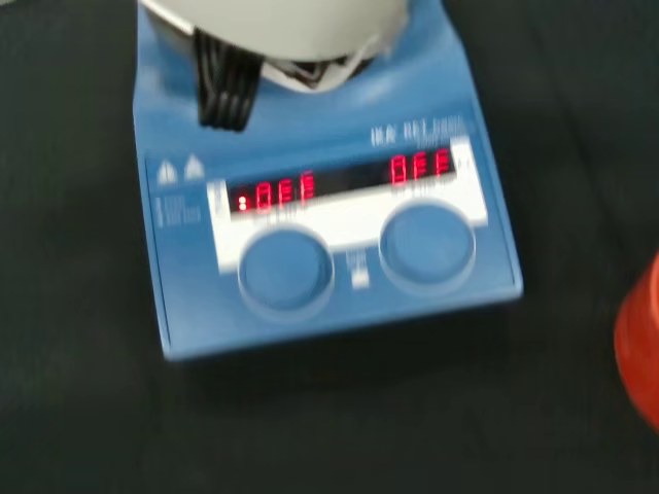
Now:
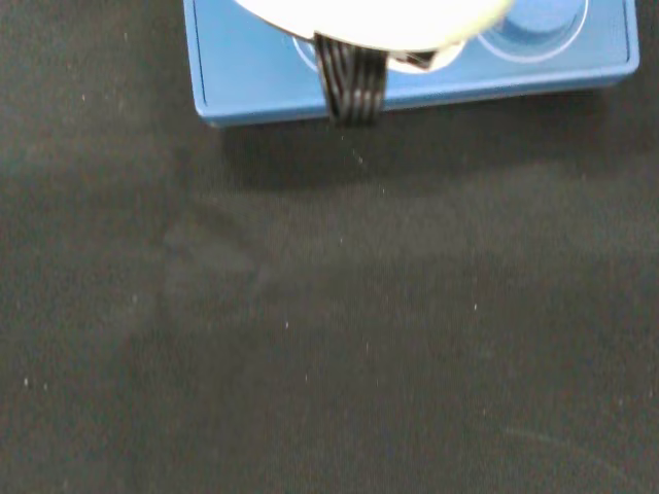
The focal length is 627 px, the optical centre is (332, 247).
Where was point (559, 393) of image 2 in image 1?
out of view
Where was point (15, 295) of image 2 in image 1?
out of view
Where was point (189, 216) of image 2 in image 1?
[161, 438]
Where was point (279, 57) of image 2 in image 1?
[232, 295]
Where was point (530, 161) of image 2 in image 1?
[448, 364]
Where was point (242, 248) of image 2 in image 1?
[207, 465]
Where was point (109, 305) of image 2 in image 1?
out of view
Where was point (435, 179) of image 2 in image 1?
[369, 387]
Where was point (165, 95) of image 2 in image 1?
[139, 326]
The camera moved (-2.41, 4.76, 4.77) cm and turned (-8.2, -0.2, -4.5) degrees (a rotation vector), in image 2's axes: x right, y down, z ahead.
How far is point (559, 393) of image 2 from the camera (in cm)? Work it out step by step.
Match in image 1: out of view, so can't triangulate
Depth ≈ 20.3 cm
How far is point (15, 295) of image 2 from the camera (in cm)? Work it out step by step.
Match in image 1: out of view, so can't triangulate
Depth ≈ 22.2 cm
